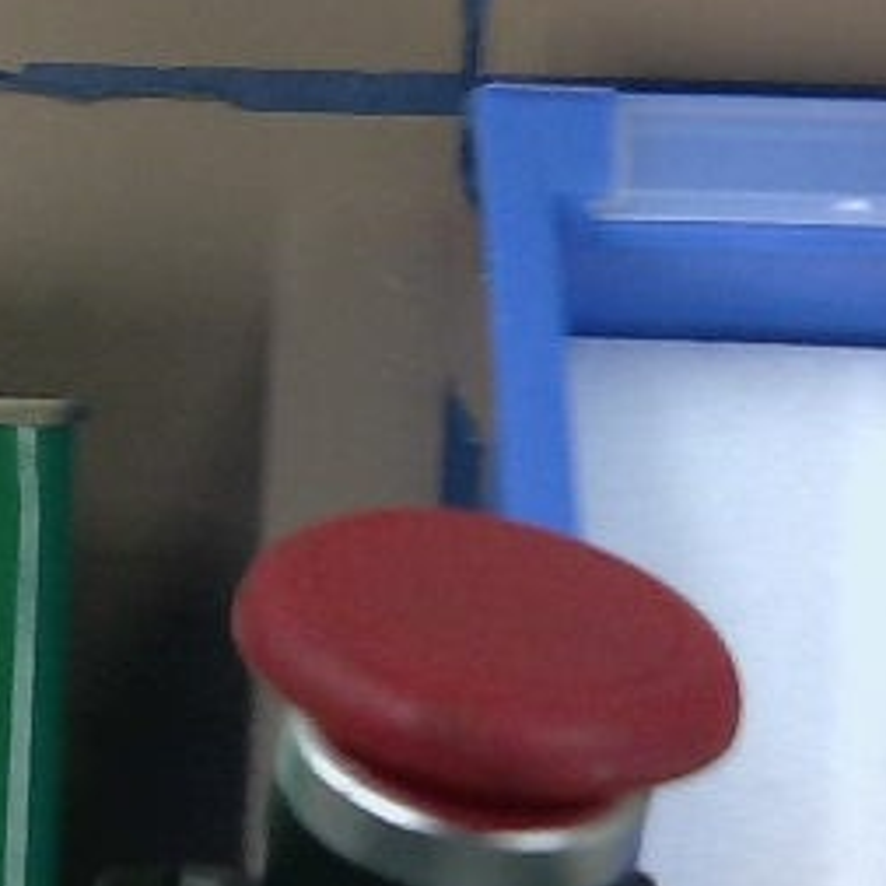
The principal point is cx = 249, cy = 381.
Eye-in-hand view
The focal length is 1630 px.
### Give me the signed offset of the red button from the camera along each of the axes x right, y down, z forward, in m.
(0.021, 0.023, 0.132)

